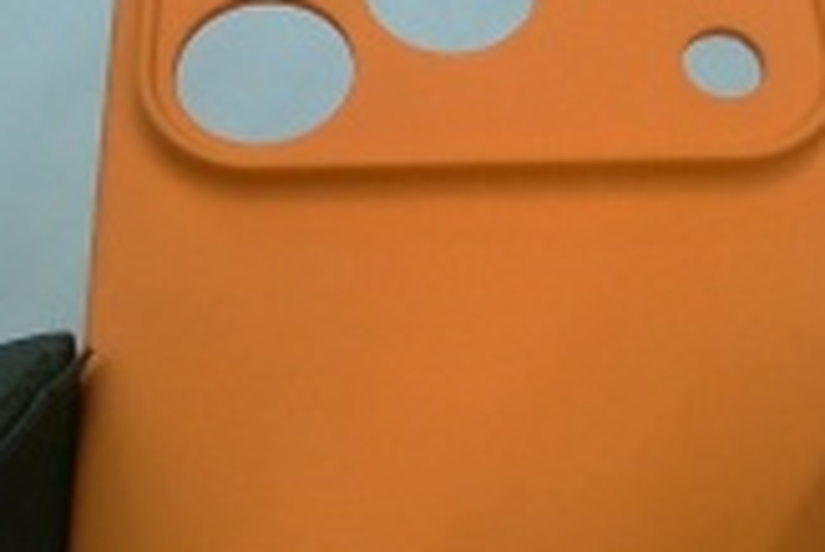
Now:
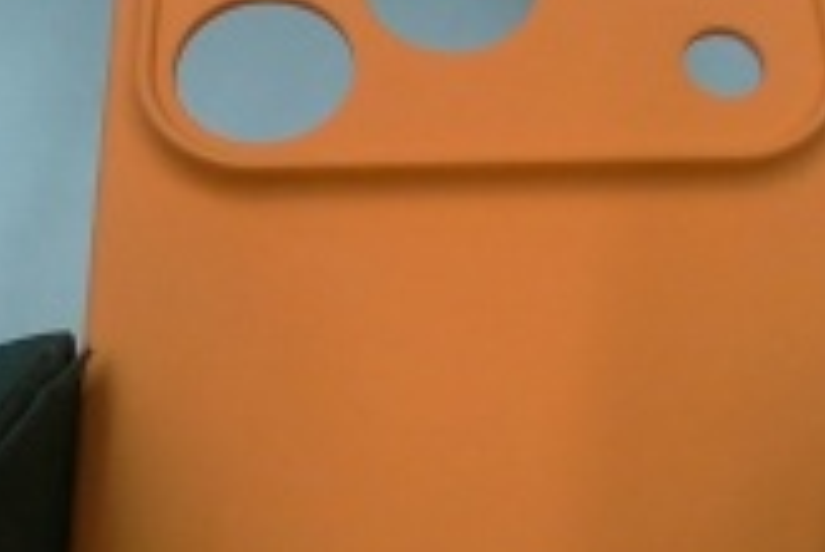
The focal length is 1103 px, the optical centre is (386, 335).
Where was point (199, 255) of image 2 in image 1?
moved
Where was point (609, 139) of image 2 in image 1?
moved
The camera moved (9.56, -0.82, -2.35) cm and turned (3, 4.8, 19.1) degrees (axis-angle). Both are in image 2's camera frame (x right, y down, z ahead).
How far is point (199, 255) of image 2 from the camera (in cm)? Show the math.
In image 1: it moved, so can't triangulate
Depth by eye ~ 9.1 cm
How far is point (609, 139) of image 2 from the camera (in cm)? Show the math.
In image 1: it moved, so can't triangulate
Depth by eye ~ 9.3 cm
